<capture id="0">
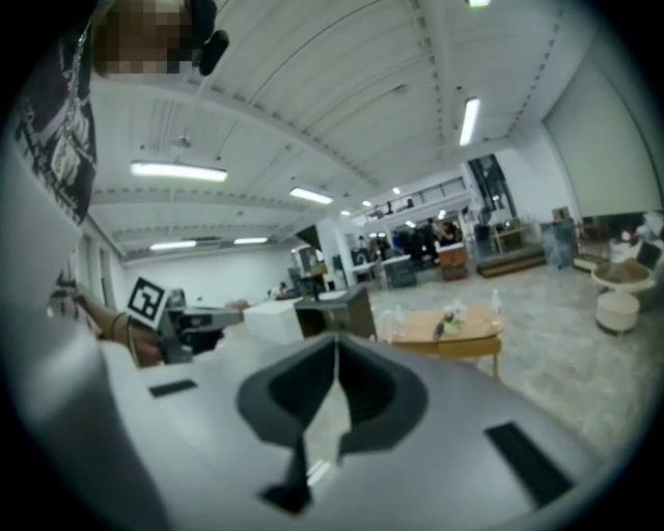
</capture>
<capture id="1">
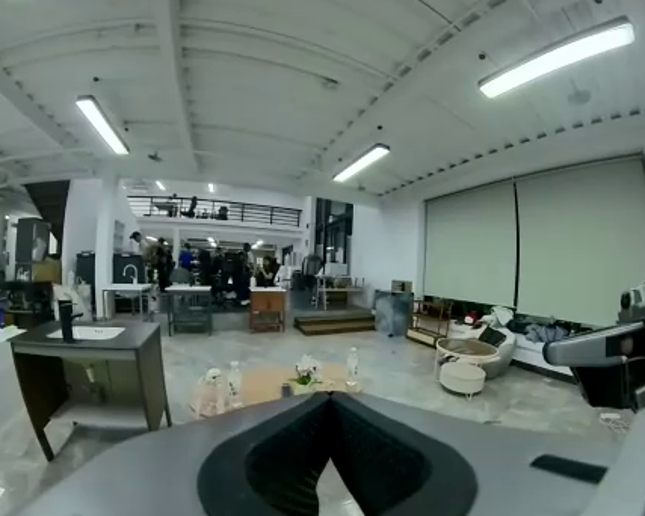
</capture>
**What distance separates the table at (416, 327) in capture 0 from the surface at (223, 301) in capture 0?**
604 centimetres

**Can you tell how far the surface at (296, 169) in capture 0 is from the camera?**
255 centimetres

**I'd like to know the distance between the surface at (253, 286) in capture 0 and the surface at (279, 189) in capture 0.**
432 centimetres

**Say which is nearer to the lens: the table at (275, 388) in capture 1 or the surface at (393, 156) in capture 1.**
The table at (275, 388) in capture 1

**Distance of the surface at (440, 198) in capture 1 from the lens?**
394 centimetres

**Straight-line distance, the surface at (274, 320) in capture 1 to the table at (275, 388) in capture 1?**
302 centimetres

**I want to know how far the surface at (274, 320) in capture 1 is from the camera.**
408 centimetres

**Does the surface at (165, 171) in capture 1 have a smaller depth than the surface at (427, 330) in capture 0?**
Nope

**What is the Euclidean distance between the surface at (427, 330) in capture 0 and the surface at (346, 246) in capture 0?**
403 centimetres

